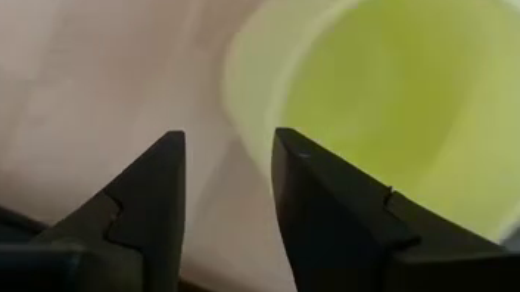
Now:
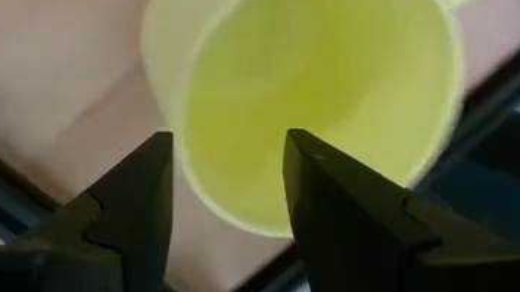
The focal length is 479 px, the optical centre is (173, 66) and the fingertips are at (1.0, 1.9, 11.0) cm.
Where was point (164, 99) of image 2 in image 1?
[260, 161]
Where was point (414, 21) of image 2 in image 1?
[484, 21]
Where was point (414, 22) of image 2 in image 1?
[485, 23]
